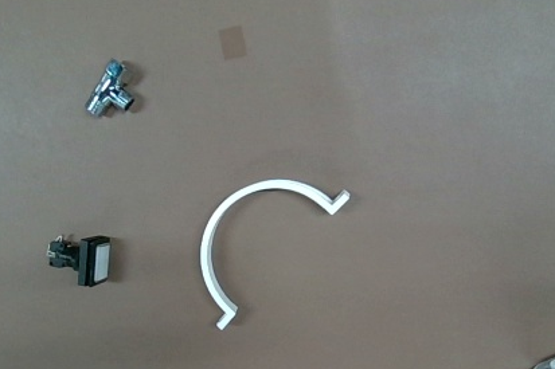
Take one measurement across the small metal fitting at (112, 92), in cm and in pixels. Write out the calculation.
Physical size ≈ 3.8 cm
Endpoints: (98, 84), (132, 103)
Apparent size = √((132 - 98)² + (103 - 84)²) = 39 px
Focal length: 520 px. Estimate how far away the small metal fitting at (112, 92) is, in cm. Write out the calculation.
Depth = focal length · physical size / apparent size = 520 · 3.8 / 39 = 50.7 cm
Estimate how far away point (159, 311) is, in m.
0.577
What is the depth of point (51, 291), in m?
0.575
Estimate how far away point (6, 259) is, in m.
0.568
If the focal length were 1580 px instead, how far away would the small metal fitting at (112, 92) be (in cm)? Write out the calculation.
Depth = focal length · physical size / apparent size = 1580 · 3.8 / 39 = 153.9 cm
